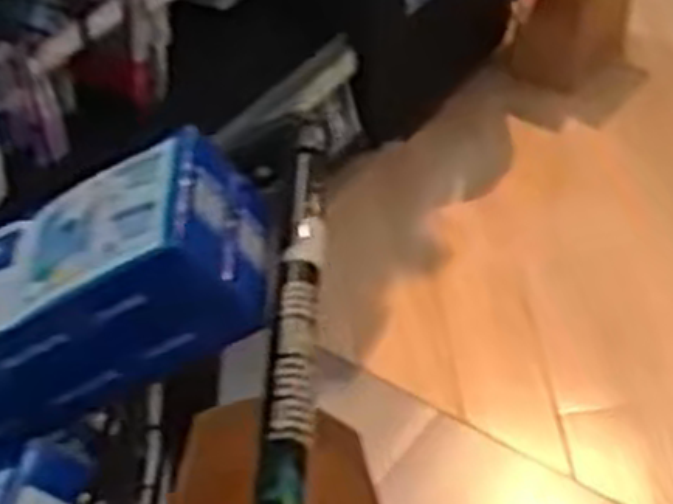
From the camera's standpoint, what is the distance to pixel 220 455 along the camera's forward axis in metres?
0.970

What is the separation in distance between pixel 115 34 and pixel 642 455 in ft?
3.737

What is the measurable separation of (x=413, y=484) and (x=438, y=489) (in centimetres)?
4.1

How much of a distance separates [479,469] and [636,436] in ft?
0.997

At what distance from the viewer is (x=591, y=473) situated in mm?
2091

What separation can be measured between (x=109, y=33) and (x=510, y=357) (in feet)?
2.939

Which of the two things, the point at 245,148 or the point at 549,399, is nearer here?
the point at 245,148

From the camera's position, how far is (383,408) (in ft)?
6.785

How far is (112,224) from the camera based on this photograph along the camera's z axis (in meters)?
0.696

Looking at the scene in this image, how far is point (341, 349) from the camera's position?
217.9 cm

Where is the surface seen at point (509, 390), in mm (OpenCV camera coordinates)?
(312, 249, 2178)

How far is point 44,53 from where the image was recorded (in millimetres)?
1842

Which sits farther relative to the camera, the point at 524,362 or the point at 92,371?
the point at 524,362

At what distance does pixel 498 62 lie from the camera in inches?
115.25

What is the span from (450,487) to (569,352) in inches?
14.83

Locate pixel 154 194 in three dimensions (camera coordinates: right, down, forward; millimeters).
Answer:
(-100, -32, 685)

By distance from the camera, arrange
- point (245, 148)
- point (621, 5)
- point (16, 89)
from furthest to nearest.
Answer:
point (621, 5)
point (16, 89)
point (245, 148)

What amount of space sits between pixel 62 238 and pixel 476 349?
1566 mm

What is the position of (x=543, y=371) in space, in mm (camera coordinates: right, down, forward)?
(377, 218, 2197)

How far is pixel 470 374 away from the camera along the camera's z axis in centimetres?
219.1

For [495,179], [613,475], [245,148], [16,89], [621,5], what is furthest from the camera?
[621,5]

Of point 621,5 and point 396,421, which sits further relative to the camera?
point 621,5

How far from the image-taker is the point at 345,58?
2.324m
